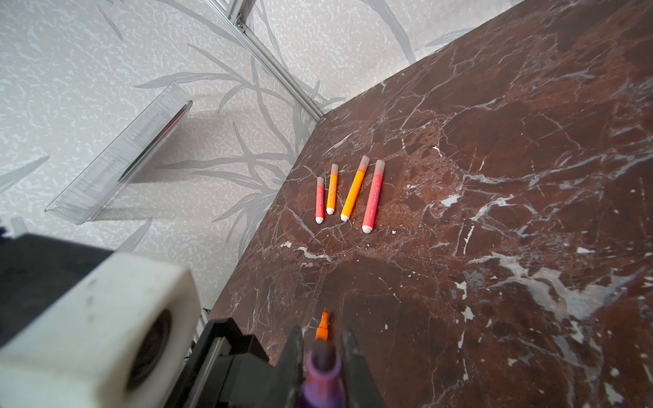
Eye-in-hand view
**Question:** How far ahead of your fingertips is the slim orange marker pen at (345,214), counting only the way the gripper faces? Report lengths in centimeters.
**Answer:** 28.5 cm

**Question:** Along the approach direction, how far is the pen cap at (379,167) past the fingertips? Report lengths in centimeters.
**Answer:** 32.1 cm

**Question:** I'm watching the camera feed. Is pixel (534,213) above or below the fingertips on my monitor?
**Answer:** above

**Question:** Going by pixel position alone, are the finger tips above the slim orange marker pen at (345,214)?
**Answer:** no

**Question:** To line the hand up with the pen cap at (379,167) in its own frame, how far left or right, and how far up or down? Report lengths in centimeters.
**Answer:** 11.1 cm right, then 3.6 cm down

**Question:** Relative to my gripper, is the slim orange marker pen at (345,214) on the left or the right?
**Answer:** right

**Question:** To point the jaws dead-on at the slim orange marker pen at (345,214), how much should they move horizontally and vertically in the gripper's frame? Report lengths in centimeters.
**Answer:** 5.2 cm right, then 10.4 cm down

